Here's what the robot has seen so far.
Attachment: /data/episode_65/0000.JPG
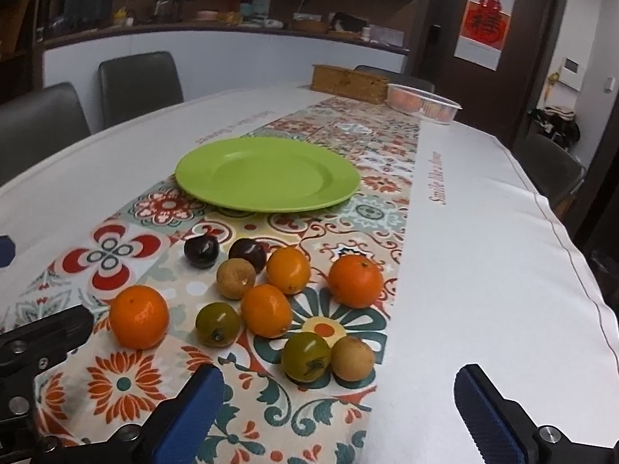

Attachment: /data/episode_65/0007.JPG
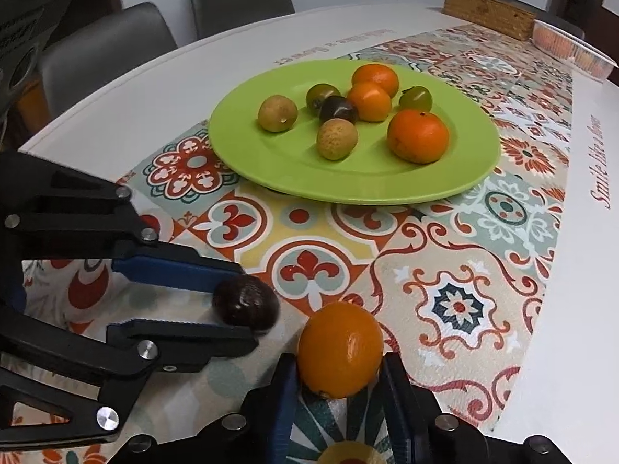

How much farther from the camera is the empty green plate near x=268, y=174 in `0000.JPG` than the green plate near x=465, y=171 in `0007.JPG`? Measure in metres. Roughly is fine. 0.19 m
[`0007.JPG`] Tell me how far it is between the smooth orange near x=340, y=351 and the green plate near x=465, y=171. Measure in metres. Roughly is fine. About 0.14 m
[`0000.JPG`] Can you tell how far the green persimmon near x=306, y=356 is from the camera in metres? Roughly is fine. About 0.17 m
